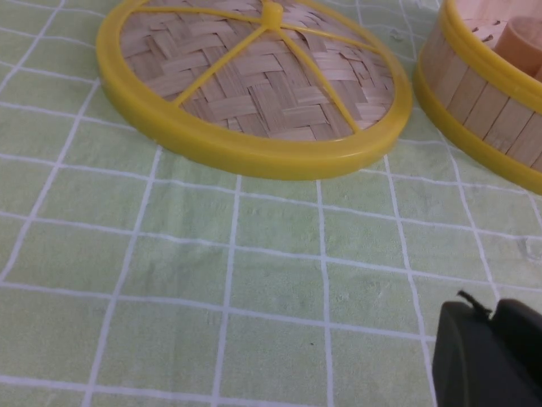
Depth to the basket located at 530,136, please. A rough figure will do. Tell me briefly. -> The depth of the basket located at 530,136 is 13 inches.
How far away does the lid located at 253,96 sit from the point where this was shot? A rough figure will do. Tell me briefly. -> The lid located at 253,96 sits 12 inches from the camera.
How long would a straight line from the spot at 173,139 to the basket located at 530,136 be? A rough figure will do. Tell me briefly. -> distance from the spot at 173,139 to the basket located at 530,136 is roughly 9 inches
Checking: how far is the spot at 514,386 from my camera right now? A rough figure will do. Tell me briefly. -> Along the camera's viewing axis, the spot at 514,386 is 3 inches out.
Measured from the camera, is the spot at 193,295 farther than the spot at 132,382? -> yes
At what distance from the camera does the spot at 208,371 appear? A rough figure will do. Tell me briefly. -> The range from the camera to the spot at 208,371 is 8 inches.
